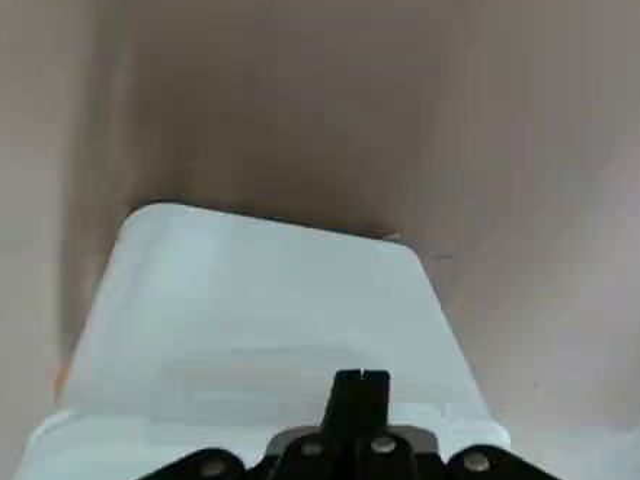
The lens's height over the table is 19.7 cm.
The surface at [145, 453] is 11.3 cm above the table.
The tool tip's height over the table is 10.4 cm.
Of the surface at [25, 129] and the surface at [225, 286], the surface at [25, 129] is lower.
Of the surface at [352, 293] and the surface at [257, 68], the surface at [257, 68] is lower.
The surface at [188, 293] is 5.5 cm above the table.
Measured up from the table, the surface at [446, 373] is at 8.4 cm.
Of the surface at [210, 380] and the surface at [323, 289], the surface at [210, 380] is higher.
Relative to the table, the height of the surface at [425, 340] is 6.9 cm.
